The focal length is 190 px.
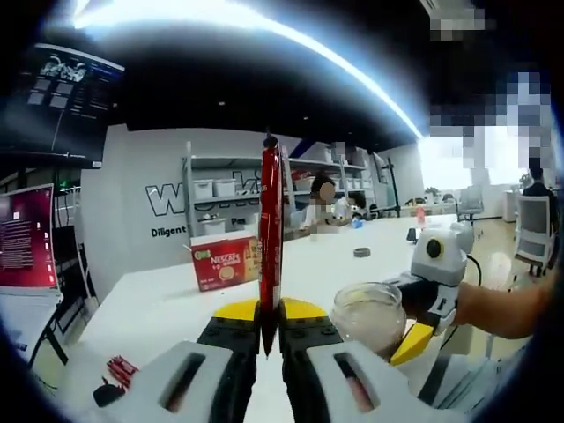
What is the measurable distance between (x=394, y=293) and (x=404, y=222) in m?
1.60

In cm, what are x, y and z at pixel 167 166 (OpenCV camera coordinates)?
(-164.1, -71.0, 243.4)

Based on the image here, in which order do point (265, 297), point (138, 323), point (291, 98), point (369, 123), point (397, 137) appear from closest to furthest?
point (265, 297)
point (138, 323)
point (291, 98)
point (369, 123)
point (397, 137)

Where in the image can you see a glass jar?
[368, 315]

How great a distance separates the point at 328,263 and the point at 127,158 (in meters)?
2.95

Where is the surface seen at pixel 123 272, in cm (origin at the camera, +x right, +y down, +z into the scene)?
(-208.1, 81.1, 181.8)

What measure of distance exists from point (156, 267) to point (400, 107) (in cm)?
518.4

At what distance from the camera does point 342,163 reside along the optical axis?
370.2 cm

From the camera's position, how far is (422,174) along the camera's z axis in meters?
4.03

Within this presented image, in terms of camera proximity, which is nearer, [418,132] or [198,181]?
[198,181]

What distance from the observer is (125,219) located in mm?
2013

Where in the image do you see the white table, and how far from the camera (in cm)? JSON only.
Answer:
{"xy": [150, 308], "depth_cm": 42.3}

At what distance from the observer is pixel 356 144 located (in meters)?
4.51

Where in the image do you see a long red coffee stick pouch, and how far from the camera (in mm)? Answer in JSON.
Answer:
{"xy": [270, 220], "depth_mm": 103}

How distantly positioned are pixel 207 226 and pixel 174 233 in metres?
0.76

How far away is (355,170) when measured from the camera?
4.34m

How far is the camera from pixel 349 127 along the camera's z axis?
3590 millimetres

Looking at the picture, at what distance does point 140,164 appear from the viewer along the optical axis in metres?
2.17

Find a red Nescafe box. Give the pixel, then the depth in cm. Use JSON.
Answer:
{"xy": [226, 263], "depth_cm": 62.8}

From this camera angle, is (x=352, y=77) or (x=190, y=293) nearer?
(x=190, y=293)

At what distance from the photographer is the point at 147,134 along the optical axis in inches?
87.55
